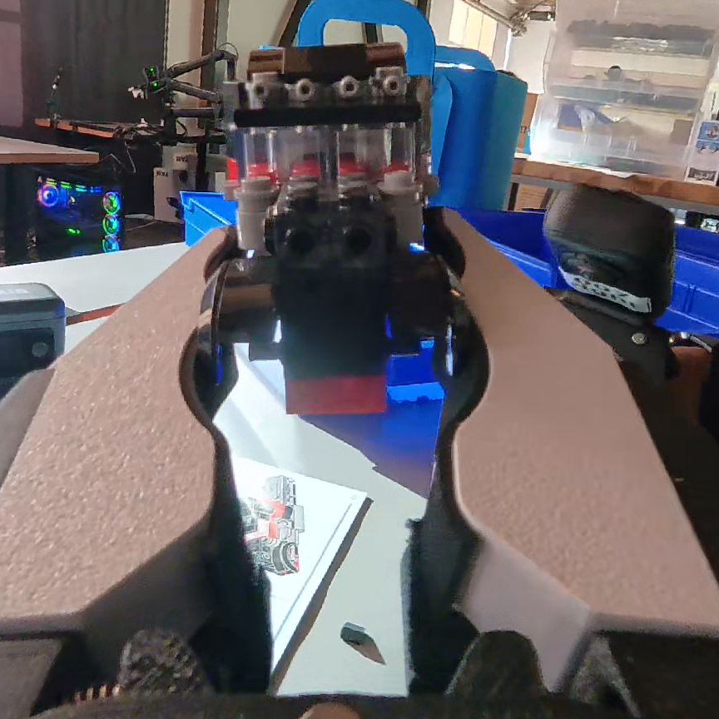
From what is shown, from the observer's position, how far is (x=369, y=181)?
108 millimetres

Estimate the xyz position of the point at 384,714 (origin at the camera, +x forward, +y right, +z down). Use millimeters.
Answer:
(56, 2, 27)

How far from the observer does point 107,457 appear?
0.080 m

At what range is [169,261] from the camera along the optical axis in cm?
77.8

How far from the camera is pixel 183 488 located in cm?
7.6

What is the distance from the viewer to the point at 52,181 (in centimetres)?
349.7

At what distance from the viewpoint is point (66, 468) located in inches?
3.07

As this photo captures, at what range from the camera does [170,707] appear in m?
0.055

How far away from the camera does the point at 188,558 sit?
2.81 inches

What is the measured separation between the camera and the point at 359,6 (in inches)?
28.89
